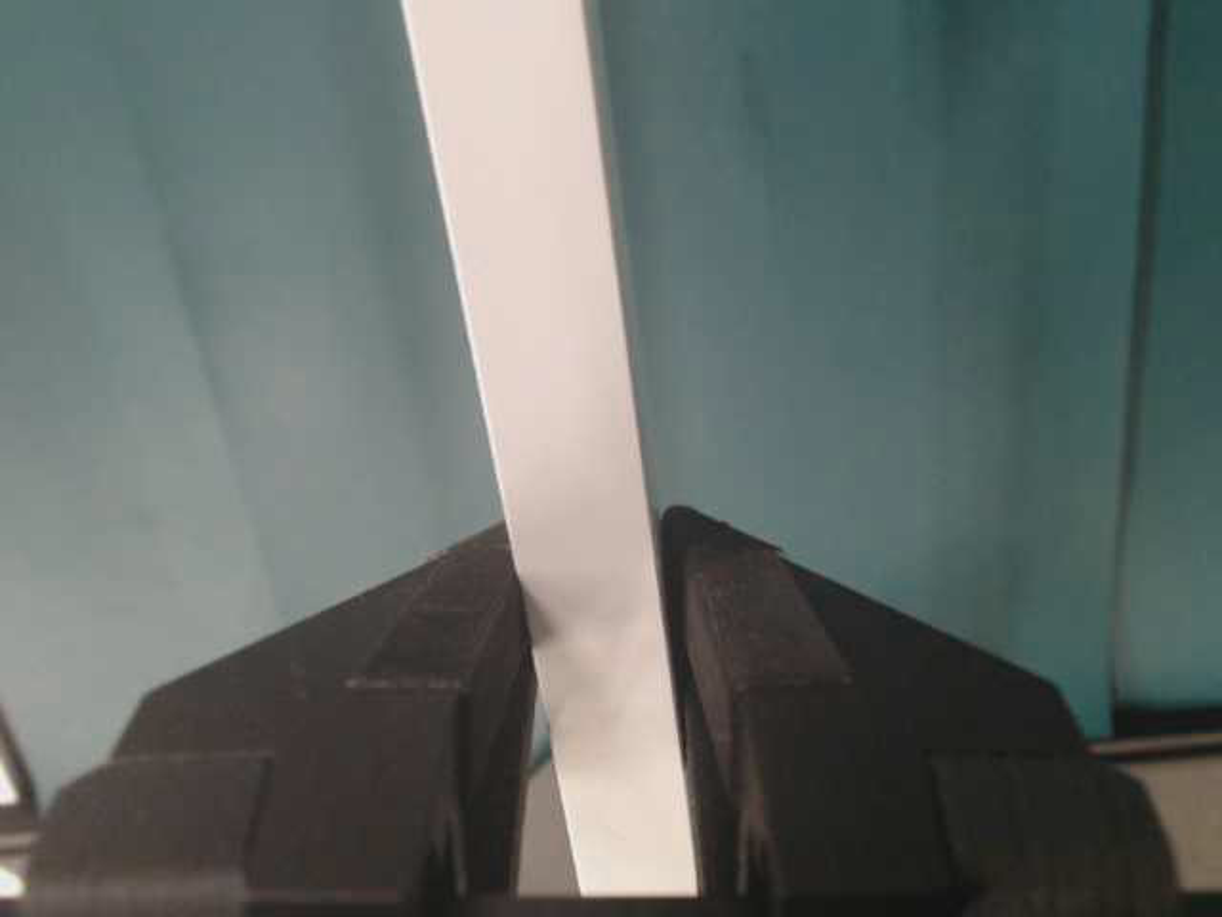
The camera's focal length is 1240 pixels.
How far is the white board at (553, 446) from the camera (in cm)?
12.9
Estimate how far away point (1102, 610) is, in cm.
48.0
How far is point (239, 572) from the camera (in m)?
0.498
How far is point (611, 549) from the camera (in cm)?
12.8
